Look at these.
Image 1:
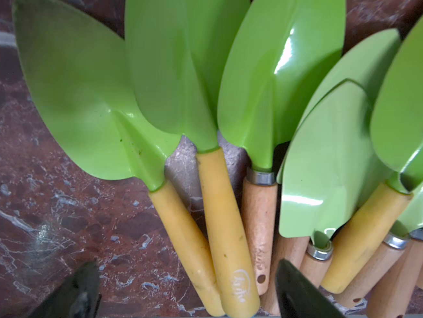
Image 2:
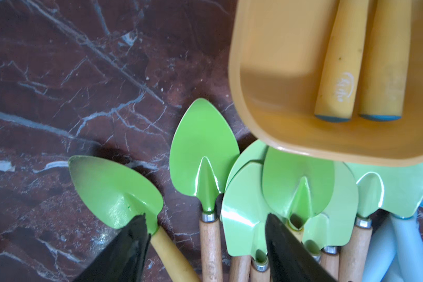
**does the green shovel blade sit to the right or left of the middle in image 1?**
Left.

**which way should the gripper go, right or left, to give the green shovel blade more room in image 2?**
Right.

